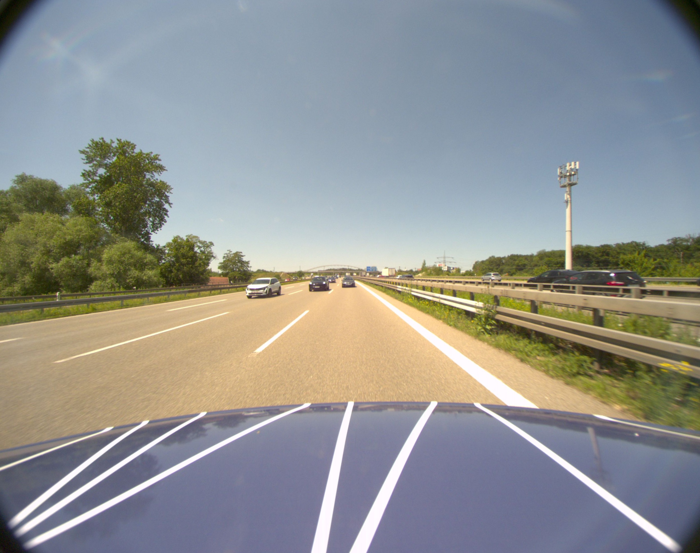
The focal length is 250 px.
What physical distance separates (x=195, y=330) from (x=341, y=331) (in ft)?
16.6

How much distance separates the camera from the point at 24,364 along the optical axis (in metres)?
5.22

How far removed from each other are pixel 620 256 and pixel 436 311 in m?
34.6

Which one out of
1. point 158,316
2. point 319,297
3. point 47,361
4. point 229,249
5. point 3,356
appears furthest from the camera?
point 229,249

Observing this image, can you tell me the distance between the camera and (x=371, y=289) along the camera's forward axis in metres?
27.7

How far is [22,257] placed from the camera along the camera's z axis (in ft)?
108

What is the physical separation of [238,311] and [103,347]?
645cm

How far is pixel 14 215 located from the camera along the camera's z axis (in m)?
37.2

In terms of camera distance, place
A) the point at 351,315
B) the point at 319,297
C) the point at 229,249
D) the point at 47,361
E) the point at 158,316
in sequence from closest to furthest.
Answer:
the point at 47,361
the point at 351,315
the point at 158,316
the point at 319,297
the point at 229,249

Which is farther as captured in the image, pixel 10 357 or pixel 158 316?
pixel 158 316

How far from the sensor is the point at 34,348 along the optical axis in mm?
6623

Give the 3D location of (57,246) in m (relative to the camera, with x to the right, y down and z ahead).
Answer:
(-41.20, -4.57, 34.46)

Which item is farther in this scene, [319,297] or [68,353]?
[319,297]

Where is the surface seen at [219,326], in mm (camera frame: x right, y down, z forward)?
(-4813, 1704, 8940)

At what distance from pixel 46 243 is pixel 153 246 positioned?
14.3 m

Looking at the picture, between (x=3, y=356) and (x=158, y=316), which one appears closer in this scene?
(x=3, y=356)

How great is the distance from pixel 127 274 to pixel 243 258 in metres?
41.3

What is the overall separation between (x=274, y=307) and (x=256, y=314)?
2261mm

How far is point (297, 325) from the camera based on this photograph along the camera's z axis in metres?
8.52

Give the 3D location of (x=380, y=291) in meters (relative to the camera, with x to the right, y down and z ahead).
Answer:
(2.80, 1.17, 23.75)

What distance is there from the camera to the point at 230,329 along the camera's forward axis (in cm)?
822

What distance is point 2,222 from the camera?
4106cm

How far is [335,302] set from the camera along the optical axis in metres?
15.4
